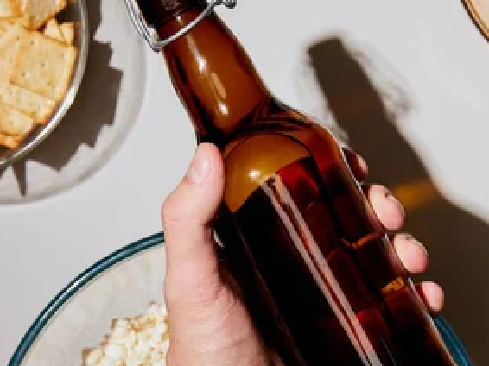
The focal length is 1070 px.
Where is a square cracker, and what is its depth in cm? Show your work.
Location: (44, 64)
Edge pixels: (21, 35), (66, 90)
Span in pixels = sqrt((66 - 21)**2 + (90 - 35)**2) = 71 px
Real span ~ 3.6 cm
Distance from the camera = focal length * real span / span in pixels = 1070 * 3.6 / 71 = 54.3 cm
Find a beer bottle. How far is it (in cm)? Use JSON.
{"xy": [294, 220], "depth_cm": 44.0}
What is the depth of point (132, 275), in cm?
55.4
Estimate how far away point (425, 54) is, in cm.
56.3
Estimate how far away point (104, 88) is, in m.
0.57
